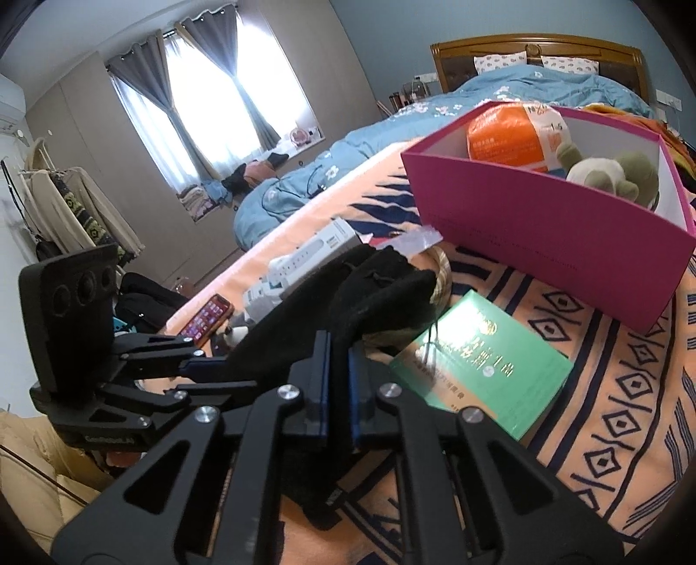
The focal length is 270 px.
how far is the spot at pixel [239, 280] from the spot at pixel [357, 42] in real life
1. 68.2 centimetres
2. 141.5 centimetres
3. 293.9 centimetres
3.
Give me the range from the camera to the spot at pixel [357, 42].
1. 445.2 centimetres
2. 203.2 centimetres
2.
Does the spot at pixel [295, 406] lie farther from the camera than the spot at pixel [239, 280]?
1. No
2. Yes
1.
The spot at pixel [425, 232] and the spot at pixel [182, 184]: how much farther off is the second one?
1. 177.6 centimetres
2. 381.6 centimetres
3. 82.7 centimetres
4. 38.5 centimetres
1.
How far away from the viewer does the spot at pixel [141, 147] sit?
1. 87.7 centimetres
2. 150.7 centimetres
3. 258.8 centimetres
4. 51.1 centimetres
2.
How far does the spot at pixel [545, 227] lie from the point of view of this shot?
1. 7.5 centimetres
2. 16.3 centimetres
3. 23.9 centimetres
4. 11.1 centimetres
2.
